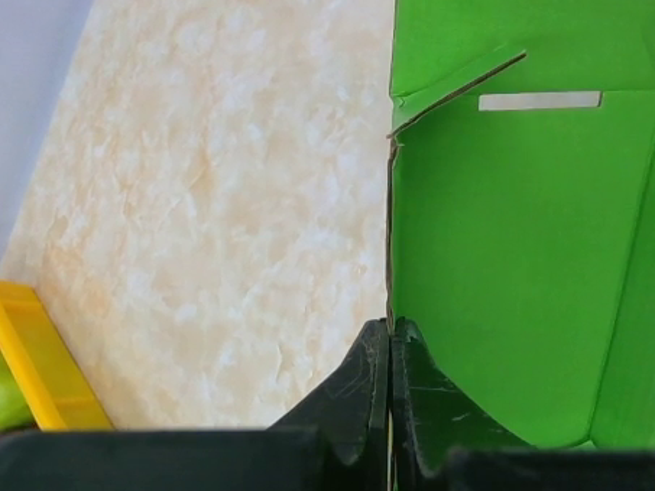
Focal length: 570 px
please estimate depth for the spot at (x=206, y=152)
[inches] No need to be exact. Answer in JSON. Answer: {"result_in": 19}
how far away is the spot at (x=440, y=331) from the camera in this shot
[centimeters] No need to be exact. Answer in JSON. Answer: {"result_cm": 15}
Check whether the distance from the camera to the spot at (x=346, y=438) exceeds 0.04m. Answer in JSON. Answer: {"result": true}
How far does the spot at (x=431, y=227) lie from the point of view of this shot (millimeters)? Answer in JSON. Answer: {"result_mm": 140}
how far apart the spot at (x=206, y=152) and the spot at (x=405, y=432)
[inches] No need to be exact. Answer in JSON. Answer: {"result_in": 17}
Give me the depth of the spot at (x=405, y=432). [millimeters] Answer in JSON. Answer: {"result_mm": 77}
